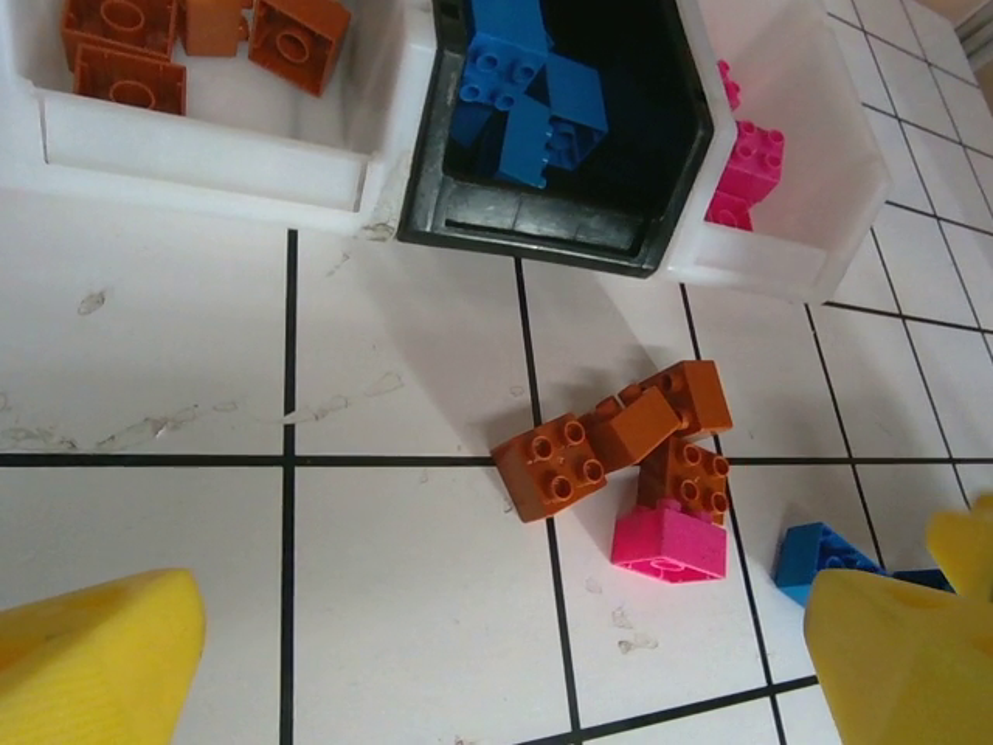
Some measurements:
Prompt: Across the image, toward the magenta-pink lego near <663, 544>, which way does the blue lego near <812, 547> need to go? Left or right?
Response: Left.

Prompt: which way does the orange-brown brick near <550, 469> move in the image to get to the pink lego near <730, 210>, up or down?
Response: Up.

Prompt: With the pink lego near <730, 210> as the fixed target, is the magenta-pink lego near <663, 544> moved down or up in the image?
Response: Up.

Prompt: Would a person carrying the orange-brown brick near <550, 469> over to the blue lego near <812, 547> have to move it toward the right or the left side of the photo?
Response: Right.

